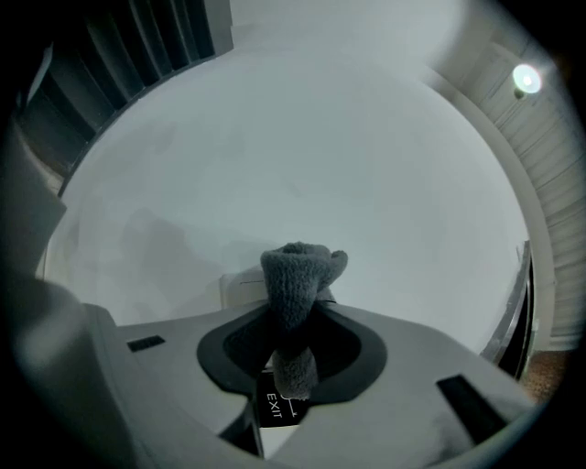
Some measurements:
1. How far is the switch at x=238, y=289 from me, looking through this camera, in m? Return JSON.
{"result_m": 0.123}
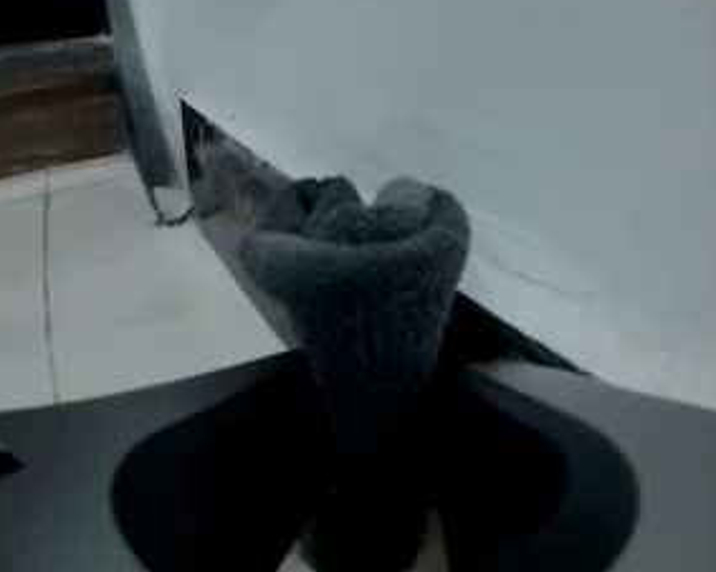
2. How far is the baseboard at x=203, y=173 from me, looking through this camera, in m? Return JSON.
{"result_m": 0.280}
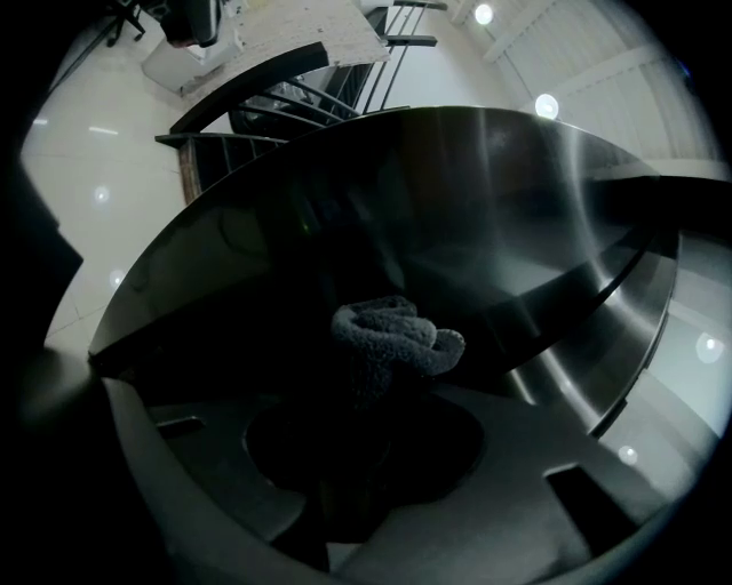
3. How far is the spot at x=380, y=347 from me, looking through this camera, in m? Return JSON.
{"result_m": 0.084}
